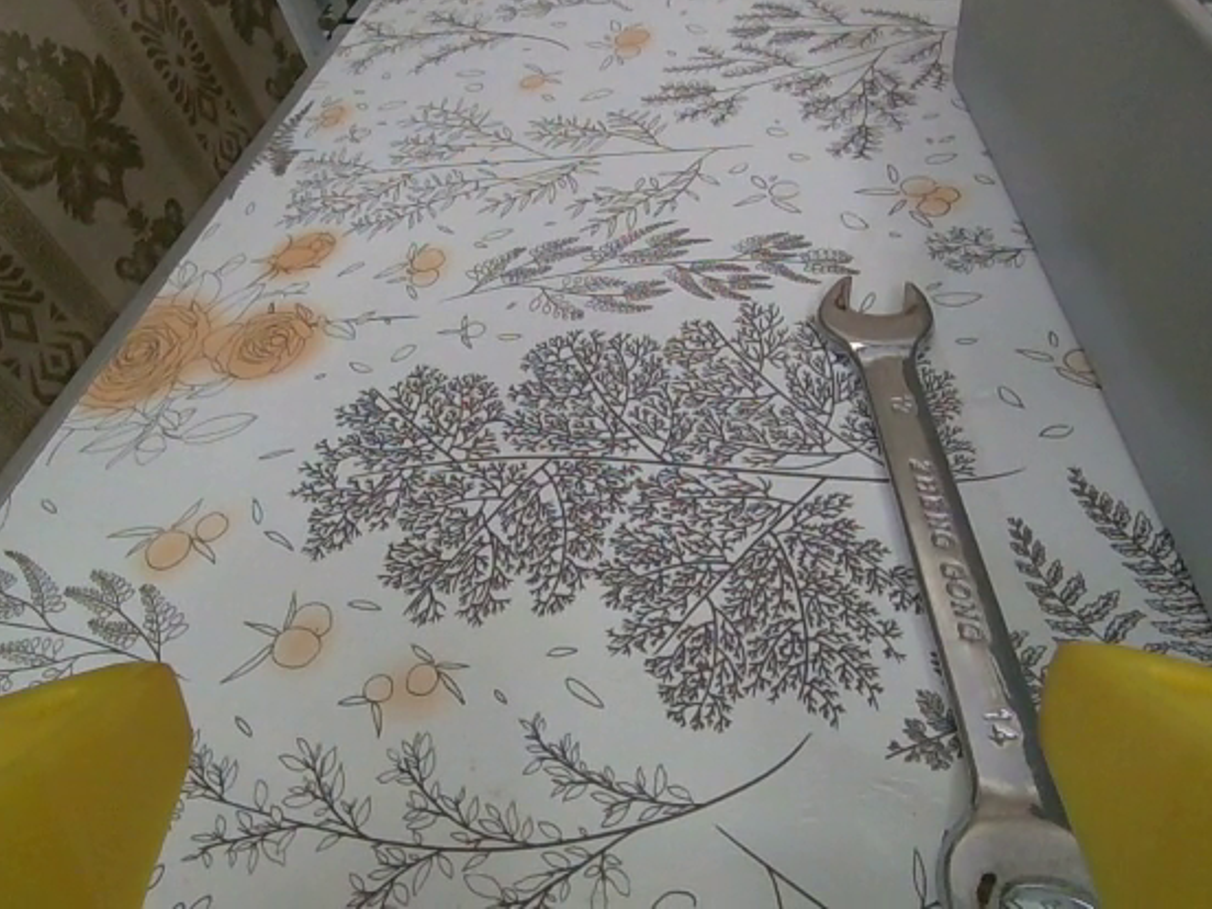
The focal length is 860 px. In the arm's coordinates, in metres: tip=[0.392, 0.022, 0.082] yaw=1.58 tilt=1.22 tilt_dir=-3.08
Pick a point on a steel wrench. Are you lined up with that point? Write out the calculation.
Steel wrench: pixel (938, 534)
Where the gripper would land, going straight down: (672, 863)
Offset right in the picture: about 0.058 m
Offset up in the picture: about 0.054 m
Picture right, in the arm's axes = (cos(yaw), sin(yaw)) = (cos(1.58), sin(1.58)) = (-0.009, 1.000)
Picture up, in the arm's axes = (-sin(yaw), cos(yaw)) = (-1.000, -0.009)
Move = offset right * picture right + offset up * picture up = 0.058 * (-0.009, 1.000) + 0.054 * (-1.000, -0.009) = (-0.055, 0.058) m
Target = tip + move = (0.392, 0.022) + (-0.055, 0.058) = (0.337, 0.080) m
Length of the move = sqrt((-0.055)^2 + 0.058^2) = 0.080 m
Lined up (within 0.02 m)? 0.080 >= 0.02, so no
